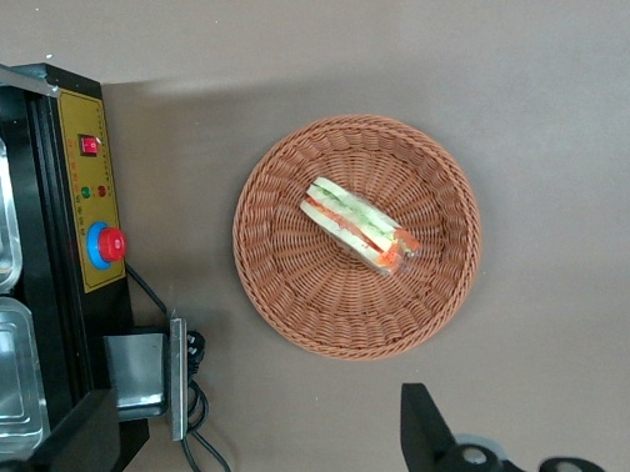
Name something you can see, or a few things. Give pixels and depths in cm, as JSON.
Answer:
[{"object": "red button", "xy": [113, 245], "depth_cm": 58.0}, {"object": "sandwich", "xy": [360, 226], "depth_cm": 51.6}, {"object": "basket", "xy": [285, 294], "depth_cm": 62.2}, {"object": "black box", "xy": [55, 242], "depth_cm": 53.3}]

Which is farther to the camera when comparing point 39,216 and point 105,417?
point 39,216

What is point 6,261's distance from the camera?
0.551 meters

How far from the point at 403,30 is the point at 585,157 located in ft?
0.907

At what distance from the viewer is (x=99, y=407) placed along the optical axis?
132mm

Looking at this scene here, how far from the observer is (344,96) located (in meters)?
0.605

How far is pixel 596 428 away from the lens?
24.75 inches

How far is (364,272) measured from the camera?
617 millimetres

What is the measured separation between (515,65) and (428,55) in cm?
10.8

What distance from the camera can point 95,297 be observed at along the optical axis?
0.576m

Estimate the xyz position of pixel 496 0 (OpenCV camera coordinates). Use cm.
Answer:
(22.1, -28.7, 57.2)

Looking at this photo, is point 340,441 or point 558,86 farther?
point 340,441

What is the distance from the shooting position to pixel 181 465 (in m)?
0.693

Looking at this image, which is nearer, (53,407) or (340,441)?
(53,407)

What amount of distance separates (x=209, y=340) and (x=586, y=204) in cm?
52.1

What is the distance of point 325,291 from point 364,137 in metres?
0.200

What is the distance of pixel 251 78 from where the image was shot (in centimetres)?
61.4

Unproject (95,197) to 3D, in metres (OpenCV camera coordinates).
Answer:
(-0.262, -0.046, 0.586)
